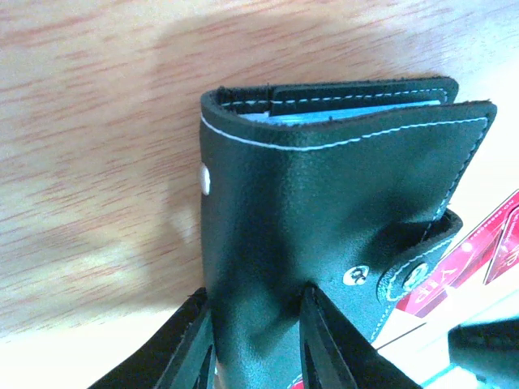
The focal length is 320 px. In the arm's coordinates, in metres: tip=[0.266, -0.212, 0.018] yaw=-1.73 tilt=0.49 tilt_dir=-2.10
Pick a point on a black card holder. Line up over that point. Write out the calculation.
Black card holder: at (324, 194)
Going straight down, the gripper lands at: (259, 304)
Offset right in the picture ≈ 0.009 m
Offset up in the picture ≈ 0.045 m
Picture right, in the arm's axes = (cos(yaw), sin(yaw)) = (cos(-1.73), sin(-1.73)) = (-0.159, -0.987)
Picture up, in the arm's axes = (-sin(yaw), cos(yaw)) = (0.987, -0.159)
Move = offset right · picture right + offset up · picture up = 0.009 · (-0.159, -0.987) + 0.045 · (0.987, -0.159) = (0.043, -0.016) m
Goal = tip + move = (0.266, -0.212) + (0.043, -0.016) = (0.309, -0.228) m
Distance to move = √(0.043² + (-0.016)²) = 0.046 m
Lined up before moving (within 0.02 m)? 0.046 ≥ 0.02, so no
